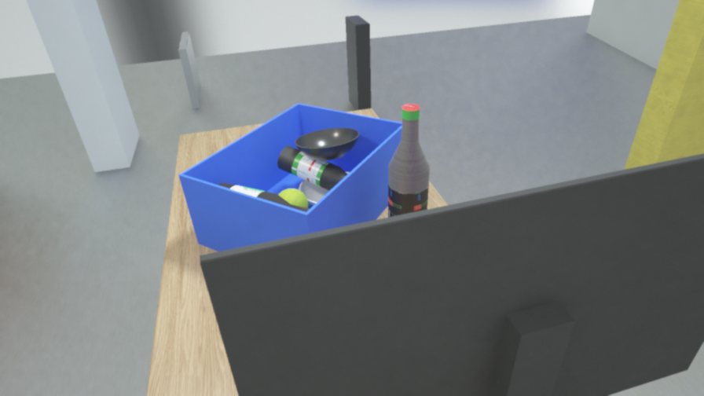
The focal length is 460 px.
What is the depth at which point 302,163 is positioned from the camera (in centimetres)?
105.0

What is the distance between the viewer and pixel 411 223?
33.3 centimetres

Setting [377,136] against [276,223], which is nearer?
[276,223]

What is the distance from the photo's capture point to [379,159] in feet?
3.17

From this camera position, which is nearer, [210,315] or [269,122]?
[210,315]

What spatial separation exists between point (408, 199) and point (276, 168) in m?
0.43

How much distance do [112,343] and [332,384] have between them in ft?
5.52

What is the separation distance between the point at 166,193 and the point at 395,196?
216.1cm

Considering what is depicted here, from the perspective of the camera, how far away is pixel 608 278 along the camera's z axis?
43.9 cm

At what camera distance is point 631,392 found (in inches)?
59.62

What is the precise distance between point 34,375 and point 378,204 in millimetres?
1505

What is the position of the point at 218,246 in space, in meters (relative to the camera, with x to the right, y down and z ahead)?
(-0.276, 0.099, 0.946)

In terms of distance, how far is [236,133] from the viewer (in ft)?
4.72

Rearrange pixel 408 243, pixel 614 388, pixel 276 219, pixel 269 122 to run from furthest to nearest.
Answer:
pixel 269 122 > pixel 276 219 > pixel 614 388 > pixel 408 243

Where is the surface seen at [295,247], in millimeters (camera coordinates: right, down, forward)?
(-39, 34, 315)

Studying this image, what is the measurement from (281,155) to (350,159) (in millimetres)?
192

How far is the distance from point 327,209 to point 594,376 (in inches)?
18.46

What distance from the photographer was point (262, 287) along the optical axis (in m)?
0.33

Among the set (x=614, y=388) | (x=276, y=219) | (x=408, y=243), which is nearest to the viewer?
(x=408, y=243)

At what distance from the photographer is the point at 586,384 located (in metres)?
0.54

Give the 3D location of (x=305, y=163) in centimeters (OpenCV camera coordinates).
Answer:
(-10.7, -8.0, 104.8)

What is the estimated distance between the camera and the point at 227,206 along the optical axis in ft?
2.82

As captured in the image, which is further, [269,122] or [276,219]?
[269,122]
